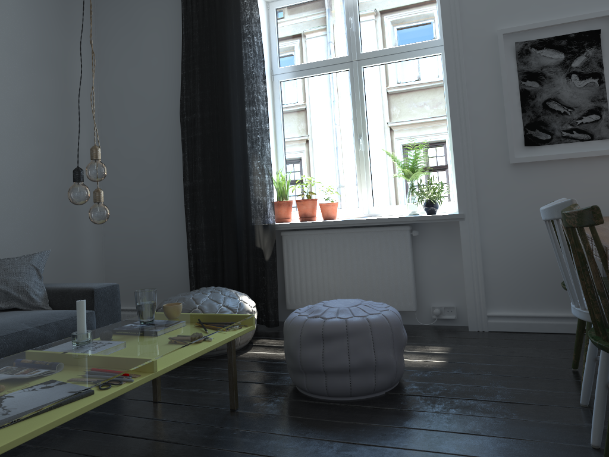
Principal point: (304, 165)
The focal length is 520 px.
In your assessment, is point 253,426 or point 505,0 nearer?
point 253,426

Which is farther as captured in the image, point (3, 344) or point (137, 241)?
point (137, 241)

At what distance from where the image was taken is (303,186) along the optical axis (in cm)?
451

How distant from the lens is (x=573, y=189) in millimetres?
3270

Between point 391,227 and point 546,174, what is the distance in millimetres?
1077

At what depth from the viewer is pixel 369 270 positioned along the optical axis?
377 cm

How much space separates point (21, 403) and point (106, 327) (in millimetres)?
1670

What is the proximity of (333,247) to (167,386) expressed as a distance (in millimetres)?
1593

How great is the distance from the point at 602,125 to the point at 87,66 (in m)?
4.14

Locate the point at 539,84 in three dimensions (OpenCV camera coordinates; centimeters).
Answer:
(152, -53, 337)

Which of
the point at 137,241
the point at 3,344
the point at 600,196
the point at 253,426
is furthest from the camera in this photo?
the point at 137,241

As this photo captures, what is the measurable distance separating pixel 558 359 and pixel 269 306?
1.93m

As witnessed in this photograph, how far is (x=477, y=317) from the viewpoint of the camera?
135 inches

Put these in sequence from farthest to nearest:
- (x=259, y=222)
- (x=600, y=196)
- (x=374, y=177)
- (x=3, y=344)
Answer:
(x=374, y=177)
(x=259, y=222)
(x=600, y=196)
(x=3, y=344)

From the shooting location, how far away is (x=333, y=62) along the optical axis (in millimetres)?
4450

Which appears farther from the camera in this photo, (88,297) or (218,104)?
(218,104)

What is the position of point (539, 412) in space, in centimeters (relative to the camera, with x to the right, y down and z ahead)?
(94, 98, 209)

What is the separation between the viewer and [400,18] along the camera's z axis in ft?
14.0

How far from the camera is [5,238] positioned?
384 cm

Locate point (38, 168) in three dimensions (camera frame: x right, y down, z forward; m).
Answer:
(-2.11, 0.02, 4.17)

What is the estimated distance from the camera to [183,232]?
4389mm

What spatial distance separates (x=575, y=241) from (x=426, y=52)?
113 inches

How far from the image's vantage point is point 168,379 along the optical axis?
282cm
